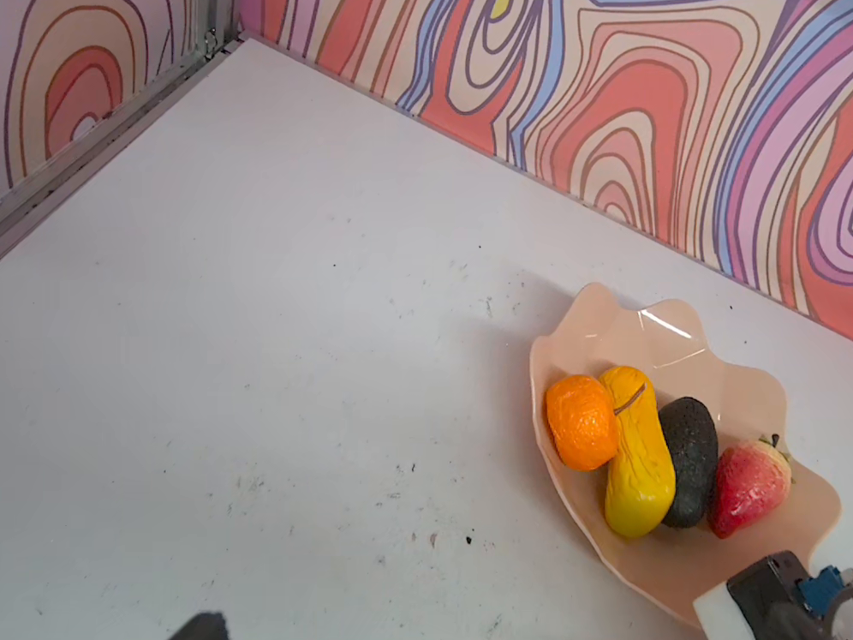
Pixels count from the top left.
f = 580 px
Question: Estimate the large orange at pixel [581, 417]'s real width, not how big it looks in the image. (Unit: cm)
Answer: 4.3 cm

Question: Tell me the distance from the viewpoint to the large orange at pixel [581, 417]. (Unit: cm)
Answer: 37.3 cm

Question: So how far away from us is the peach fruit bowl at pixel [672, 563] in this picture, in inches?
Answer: 15.5 in

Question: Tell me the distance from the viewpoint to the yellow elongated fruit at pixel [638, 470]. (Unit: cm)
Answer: 38.1 cm

